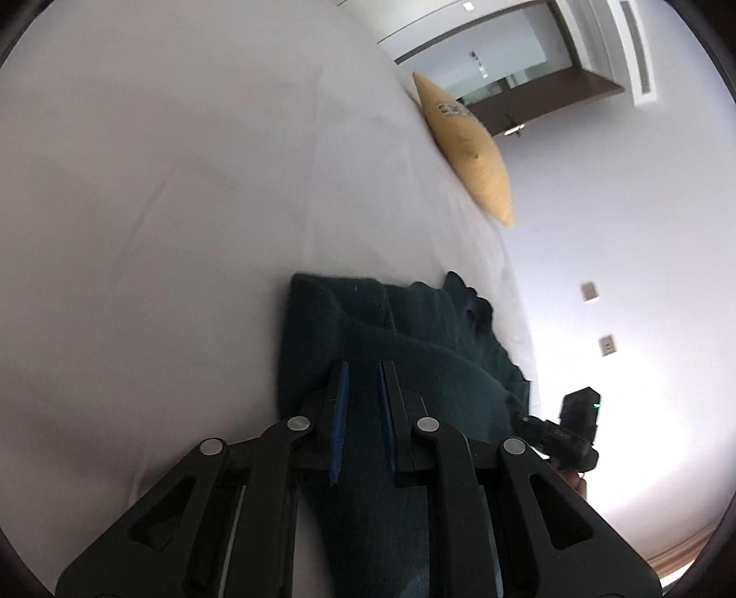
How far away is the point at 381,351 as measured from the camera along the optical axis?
146 mm

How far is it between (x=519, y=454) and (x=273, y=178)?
168mm

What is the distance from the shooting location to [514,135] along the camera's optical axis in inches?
78.83

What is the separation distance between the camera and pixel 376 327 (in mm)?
150

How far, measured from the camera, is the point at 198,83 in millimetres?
111

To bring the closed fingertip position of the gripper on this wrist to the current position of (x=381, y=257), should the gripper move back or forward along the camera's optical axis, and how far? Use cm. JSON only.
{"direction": "forward", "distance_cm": 8.2}

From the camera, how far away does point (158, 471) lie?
0.203 feet

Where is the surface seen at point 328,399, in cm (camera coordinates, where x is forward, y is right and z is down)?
(9.4, -1.1, 3.5)

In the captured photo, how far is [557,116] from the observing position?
1.73 meters

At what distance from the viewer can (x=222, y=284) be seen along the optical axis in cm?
10.5

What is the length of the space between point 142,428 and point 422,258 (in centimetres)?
26.3

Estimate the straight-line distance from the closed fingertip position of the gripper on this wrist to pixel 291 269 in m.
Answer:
0.06

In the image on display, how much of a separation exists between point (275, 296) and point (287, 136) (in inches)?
4.61

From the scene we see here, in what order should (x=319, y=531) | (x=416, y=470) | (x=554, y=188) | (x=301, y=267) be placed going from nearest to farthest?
1. (x=416, y=470)
2. (x=319, y=531)
3. (x=301, y=267)
4. (x=554, y=188)

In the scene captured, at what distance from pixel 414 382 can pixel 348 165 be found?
0.17 meters

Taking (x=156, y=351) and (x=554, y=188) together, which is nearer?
(x=156, y=351)

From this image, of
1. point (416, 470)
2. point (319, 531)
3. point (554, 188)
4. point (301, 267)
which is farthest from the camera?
point (554, 188)

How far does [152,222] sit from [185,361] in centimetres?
5.4

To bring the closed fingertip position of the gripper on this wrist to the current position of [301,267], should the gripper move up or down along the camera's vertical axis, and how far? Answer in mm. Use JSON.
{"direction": "up", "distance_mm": 51}

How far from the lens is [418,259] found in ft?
0.88

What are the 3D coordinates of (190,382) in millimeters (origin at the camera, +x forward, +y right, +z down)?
(83, -59, 29)

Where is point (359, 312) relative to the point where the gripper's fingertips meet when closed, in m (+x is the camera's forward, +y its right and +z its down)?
(0.025, 0.000, -0.028)

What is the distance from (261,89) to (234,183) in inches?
4.01

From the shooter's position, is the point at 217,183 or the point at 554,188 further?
the point at 554,188

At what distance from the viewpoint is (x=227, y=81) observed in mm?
131

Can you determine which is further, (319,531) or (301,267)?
(301,267)

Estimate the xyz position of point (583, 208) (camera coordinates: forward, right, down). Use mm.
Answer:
(1524, 1615, -665)
